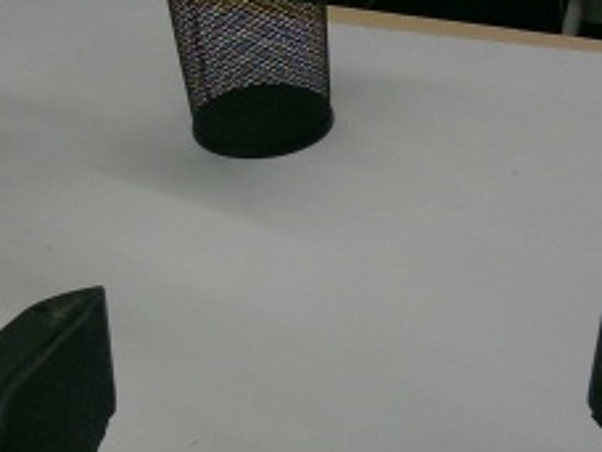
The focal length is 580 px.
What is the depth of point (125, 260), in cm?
25.4
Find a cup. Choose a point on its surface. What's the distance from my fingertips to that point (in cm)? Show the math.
Where the fingertips would meet: at (345, 312), depth: about 11.2 cm
Cup: at (249, 11), depth: about 26.1 cm
Ahead = object depth - fingertip depth = 26.1 - 11.2 = 14.9 cm
Right of the fingertips: about -3.2 cm
Down from the fingertips: about -12.8 cm
Distance = sqrt(ahead^2 + right^2 + down^2) = sqrt(14.9^2 + (-3.2)^2 + (-12.8)^2) = 19.9 cm
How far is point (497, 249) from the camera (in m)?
0.242
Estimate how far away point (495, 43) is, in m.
0.407
